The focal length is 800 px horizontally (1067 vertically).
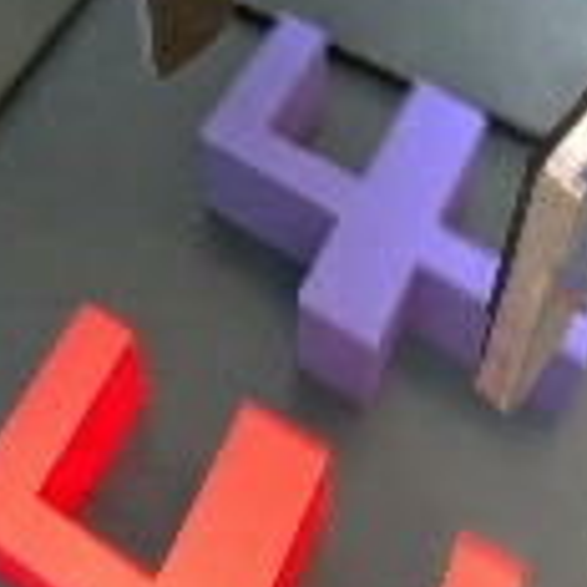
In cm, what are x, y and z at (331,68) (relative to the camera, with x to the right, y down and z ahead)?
(1.8, -7.8, 37.3)

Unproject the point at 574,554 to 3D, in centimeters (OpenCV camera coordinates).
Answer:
(9.4, 6.5, 26.2)

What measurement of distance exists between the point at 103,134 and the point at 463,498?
0.634ft

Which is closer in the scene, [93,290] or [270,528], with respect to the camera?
[270,528]

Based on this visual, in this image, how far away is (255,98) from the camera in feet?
1.05

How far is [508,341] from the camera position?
0.473 ft

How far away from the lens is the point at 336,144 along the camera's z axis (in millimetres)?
349

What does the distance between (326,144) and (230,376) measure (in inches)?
3.92

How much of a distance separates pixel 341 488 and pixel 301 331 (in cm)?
4.3

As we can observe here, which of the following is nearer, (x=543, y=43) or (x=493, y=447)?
(x=493, y=447)

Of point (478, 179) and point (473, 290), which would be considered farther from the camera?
point (478, 179)

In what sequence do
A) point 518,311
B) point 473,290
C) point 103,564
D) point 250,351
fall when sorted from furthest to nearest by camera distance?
point 250,351
point 473,290
point 103,564
point 518,311

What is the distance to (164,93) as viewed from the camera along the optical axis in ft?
1.19

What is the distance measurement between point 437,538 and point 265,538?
66 millimetres

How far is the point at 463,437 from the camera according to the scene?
0.28 metres

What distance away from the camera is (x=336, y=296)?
273mm

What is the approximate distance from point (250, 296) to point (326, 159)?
6.5 cm

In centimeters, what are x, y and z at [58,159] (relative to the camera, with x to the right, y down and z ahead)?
(-10.1, -4.3, 34.2)

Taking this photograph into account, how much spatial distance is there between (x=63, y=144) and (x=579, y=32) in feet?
0.73

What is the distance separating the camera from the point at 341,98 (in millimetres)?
364

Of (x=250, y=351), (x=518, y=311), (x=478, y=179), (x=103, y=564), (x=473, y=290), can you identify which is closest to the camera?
(x=518, y=311)

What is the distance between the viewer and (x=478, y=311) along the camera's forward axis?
27.8cm

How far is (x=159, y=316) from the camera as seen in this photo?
0.30 m
